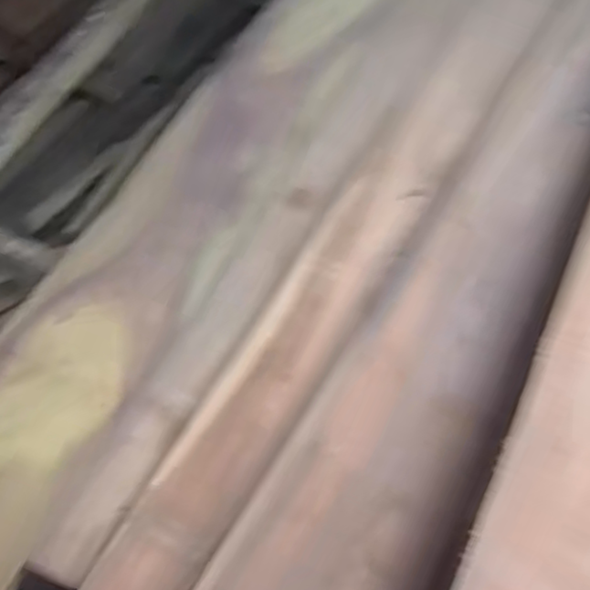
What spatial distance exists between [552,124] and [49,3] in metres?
1.475

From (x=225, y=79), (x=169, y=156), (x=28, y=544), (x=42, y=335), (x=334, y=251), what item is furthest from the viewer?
(x=225, y=79)

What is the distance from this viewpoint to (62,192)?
6.024 feet

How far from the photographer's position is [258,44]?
4.590 ft

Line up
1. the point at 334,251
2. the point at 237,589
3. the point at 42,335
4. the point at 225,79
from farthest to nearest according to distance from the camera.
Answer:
the point at 225,79 > the point at 334,251 > the point at 42,335 > the point at 237,589

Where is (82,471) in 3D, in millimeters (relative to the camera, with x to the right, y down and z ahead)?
(-267, 221, 826)

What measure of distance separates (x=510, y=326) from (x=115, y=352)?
1.783 feet

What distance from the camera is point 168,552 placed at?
0.751 metres

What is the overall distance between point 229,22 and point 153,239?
127.2 centimetres

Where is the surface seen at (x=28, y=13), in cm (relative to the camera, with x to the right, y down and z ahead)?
(-72.9, -74.7, 202.4)

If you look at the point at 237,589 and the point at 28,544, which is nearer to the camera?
the point at 237,589

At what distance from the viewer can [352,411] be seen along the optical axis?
2.781 ft

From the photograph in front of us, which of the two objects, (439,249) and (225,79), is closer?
(439,249)

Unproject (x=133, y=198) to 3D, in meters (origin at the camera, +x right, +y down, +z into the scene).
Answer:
(-0.255, -0.144, 1.117)

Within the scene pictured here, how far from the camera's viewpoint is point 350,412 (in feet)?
2.773

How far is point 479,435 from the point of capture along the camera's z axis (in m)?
0.832

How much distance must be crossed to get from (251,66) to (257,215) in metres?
0.342

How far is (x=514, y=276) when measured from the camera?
101.3cm

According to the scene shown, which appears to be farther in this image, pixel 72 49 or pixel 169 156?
pixel 72 49

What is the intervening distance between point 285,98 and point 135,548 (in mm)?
854

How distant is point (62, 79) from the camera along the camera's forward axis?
1.365 metres

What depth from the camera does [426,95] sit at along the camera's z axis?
1.321m

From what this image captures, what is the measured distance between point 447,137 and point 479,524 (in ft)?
2.535
